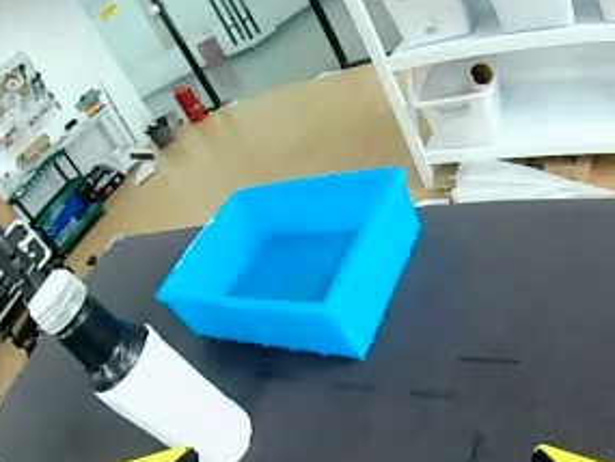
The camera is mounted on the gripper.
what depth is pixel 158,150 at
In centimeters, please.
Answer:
462.8
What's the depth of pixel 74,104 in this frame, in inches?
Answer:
171.3
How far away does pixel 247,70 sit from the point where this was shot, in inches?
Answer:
164.8
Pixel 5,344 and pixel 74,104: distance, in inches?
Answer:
100.1
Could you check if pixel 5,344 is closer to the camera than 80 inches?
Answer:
No
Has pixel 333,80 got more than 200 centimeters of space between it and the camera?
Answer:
Yes
